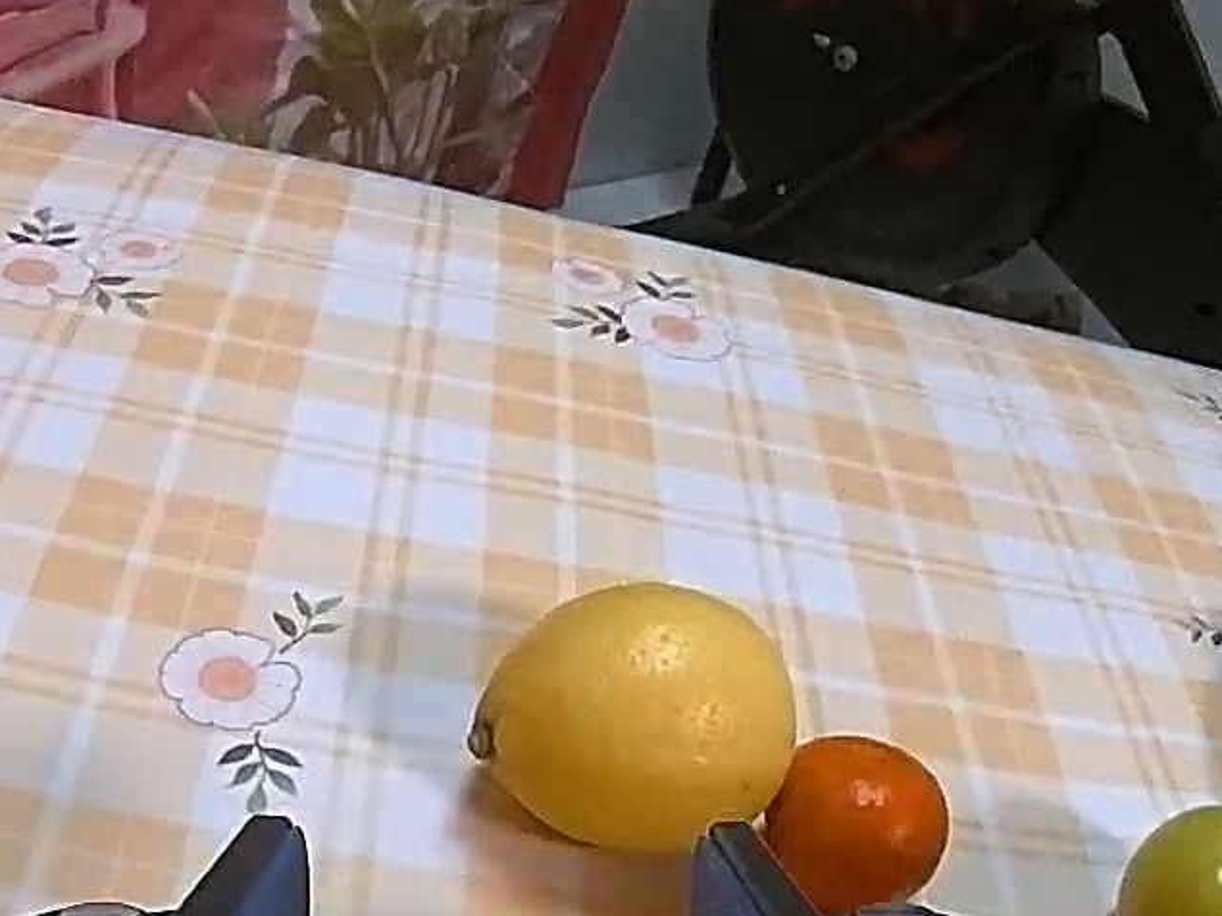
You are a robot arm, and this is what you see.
(1) How wide is the lemon at pixel [643, 716] from the gripper's point of view?
1: 5.9 cm 2: 10.9 cm 3: 20.4 cm
Solution: 1
(2) Give the depth of the exercise bike at pixel [922, 116] relative to the camera.
1: 232.4 cm 2: 384.2 cm 3: 140.5 cm
Solution: 3
